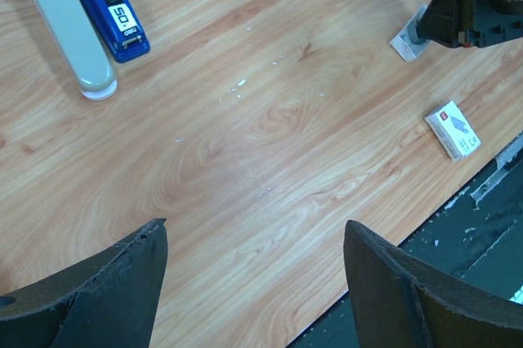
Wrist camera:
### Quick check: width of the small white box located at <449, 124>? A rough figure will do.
33 millimetres

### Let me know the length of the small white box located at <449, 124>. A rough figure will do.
54 millimetres

